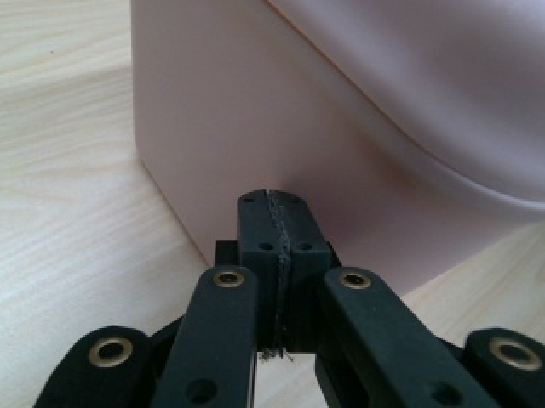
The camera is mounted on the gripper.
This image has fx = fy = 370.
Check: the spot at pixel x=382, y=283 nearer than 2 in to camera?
no
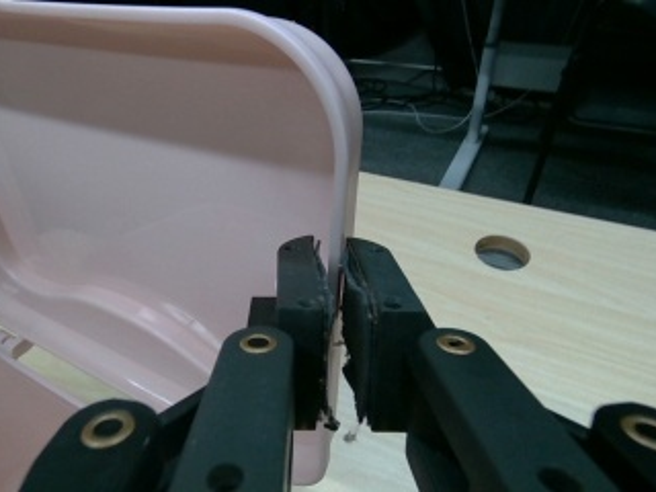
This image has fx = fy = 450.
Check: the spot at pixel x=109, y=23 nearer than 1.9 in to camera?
no
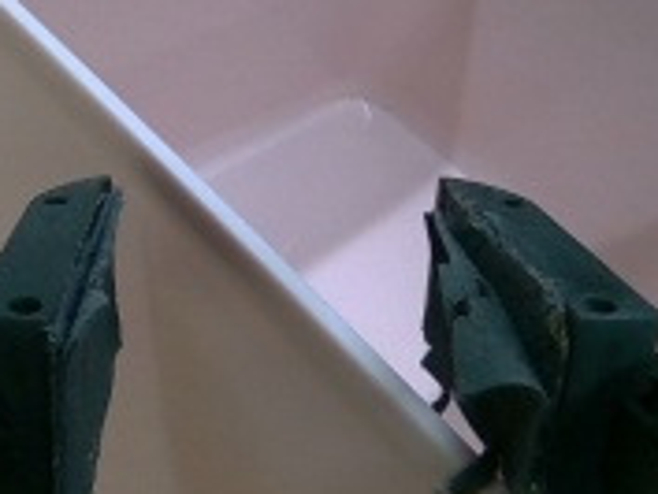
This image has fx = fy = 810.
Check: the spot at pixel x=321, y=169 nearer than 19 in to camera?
yes
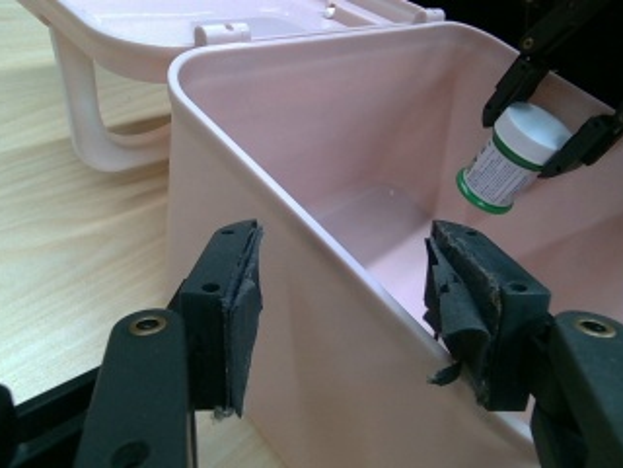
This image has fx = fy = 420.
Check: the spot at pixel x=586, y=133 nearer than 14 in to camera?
yes
